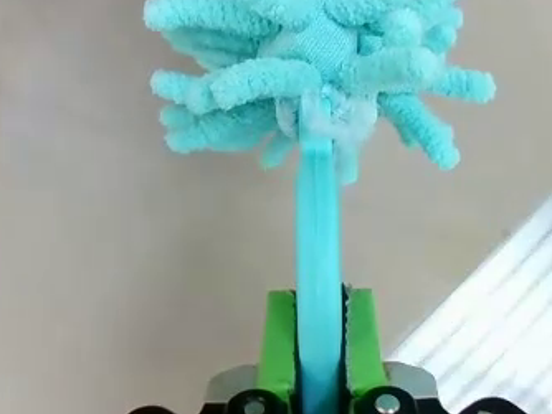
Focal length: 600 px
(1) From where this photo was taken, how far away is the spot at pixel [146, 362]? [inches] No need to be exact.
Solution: 15 inches or so.
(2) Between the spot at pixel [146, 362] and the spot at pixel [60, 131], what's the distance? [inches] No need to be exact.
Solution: 6 inches
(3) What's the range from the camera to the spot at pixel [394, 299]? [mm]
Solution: The depth is 394 millimetres.
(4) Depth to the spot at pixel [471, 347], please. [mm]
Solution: That's 568 millimetres.
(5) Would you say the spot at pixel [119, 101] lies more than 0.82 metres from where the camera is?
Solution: no
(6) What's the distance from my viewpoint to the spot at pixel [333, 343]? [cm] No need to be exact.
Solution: Looks like 13 centimetres.
